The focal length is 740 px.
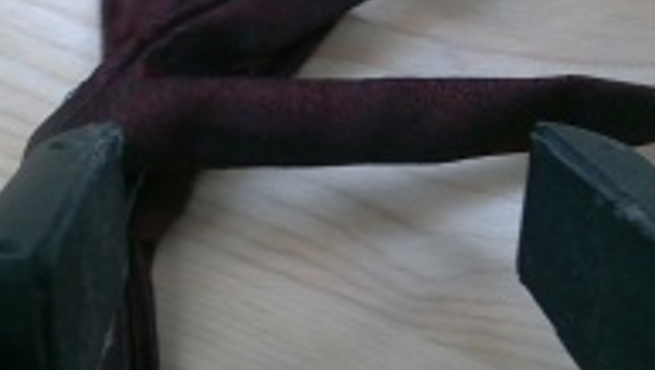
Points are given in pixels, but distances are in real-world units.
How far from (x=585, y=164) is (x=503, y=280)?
56 mm

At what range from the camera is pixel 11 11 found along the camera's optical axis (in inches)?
6.35

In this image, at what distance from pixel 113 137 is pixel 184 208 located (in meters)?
0.057

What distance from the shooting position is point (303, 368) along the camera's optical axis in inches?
5.59

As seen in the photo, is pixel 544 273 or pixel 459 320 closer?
pixel 544 273

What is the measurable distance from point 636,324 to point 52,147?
6.9 cm

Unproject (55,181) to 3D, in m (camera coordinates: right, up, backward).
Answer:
(-0.030, 0.000, -0.080)

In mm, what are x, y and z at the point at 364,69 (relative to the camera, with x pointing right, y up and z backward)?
(7, 24, -152)

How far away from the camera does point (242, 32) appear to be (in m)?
0.143

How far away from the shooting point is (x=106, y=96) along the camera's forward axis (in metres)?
0.136

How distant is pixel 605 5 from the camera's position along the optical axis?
0.492 feet

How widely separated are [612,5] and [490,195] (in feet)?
0.151

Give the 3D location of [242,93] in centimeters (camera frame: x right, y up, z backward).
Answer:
(-1.5, 1.6, -12.4)

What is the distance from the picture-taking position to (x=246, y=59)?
0.147 m

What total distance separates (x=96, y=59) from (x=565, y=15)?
0.099 metres

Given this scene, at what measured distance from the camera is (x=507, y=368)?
13.9 centimetres

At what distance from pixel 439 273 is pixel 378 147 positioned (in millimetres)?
32

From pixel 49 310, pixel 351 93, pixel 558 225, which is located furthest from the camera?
pixel 351 93

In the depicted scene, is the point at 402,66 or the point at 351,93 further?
the point at 402,66

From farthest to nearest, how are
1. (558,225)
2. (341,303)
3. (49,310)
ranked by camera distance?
(341,303) → (558,225) → (49,310)

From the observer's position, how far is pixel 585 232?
8.8cm

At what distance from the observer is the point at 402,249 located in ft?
0.474

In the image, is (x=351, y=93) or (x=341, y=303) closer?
(x=351, y=93)
